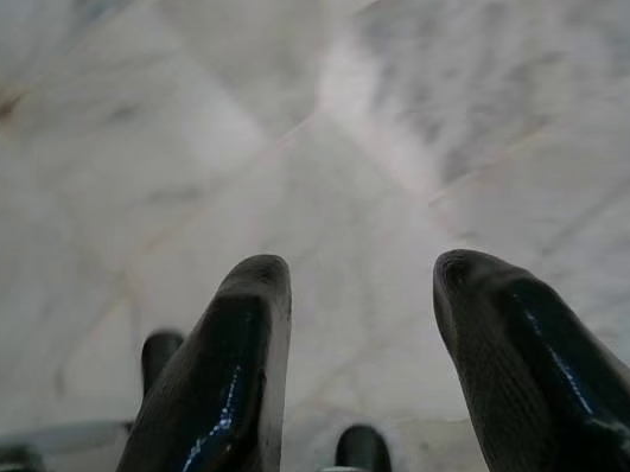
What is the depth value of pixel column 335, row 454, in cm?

Estimated at 63 cm.

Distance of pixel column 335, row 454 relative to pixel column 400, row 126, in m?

They're about 0.48 m apart.

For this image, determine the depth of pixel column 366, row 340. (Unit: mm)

The camera is 659 mm from pixel column 366, row 340.

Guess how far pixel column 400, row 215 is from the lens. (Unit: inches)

It's 27 in away.

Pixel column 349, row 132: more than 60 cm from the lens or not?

yes

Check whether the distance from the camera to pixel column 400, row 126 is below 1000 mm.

yes

